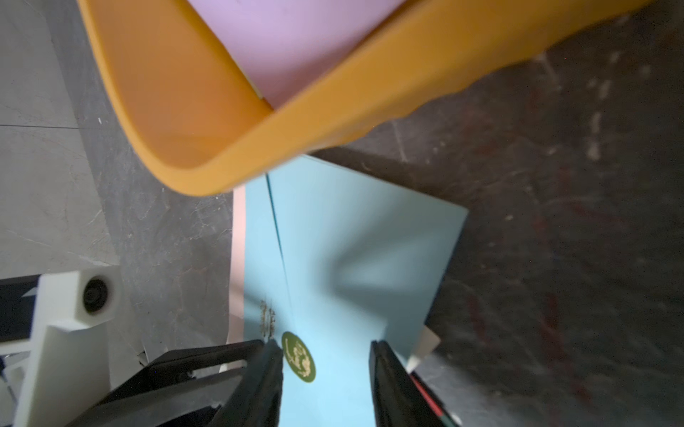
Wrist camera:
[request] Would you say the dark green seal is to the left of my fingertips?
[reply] Yes.
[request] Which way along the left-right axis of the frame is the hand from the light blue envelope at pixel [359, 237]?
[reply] Left.
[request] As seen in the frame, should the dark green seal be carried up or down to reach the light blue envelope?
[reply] Up.
